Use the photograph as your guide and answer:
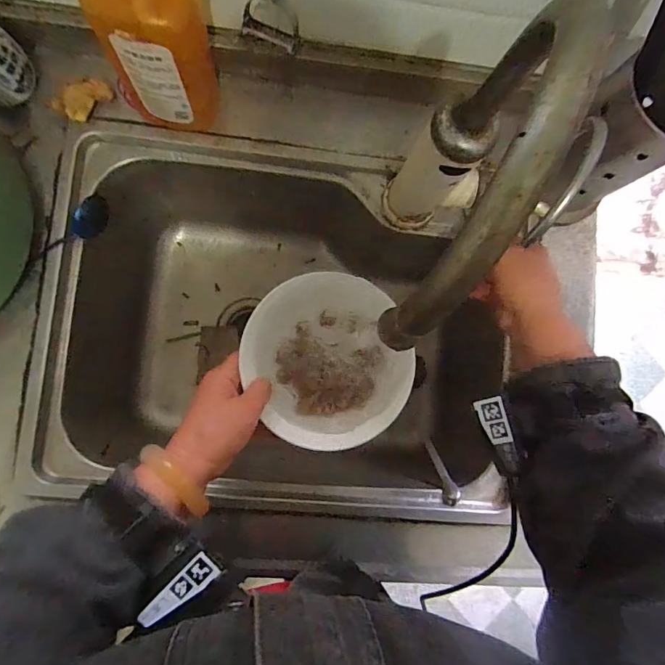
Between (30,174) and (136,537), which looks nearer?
(136,537)

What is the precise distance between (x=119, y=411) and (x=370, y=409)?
0.44 meters

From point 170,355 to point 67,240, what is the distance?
25.9 cm

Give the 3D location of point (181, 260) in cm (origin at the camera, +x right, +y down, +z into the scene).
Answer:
(-24.8, -11.8, 71.5)

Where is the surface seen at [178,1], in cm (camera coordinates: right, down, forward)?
(-13.1, -28.2, 37.0)

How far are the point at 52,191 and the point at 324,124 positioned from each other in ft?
1.08

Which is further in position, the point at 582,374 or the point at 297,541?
the point at 297,541

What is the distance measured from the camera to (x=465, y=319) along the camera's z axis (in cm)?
67.3

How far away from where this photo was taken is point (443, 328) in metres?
0.71

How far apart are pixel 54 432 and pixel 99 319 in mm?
213

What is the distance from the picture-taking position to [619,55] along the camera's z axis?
0.43 metres

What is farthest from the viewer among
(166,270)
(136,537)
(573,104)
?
(166,270)

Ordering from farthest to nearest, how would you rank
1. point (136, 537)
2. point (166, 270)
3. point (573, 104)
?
point (166, 270) → point (136, 537) → point (573, 104)

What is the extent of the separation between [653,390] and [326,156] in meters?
1.65

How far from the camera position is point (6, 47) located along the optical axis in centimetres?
44.5

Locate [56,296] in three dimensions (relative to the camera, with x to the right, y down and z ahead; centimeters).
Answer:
(-31.5, -4.1, 49.3)

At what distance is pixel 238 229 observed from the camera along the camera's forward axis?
737 mm

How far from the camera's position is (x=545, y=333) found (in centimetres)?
37.5

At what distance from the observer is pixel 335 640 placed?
212 millimetres

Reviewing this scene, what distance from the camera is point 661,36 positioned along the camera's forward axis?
1.235 feet

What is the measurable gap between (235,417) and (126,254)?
42.4 cm

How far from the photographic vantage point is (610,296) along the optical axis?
1.68m

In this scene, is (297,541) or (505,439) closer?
(505,439)
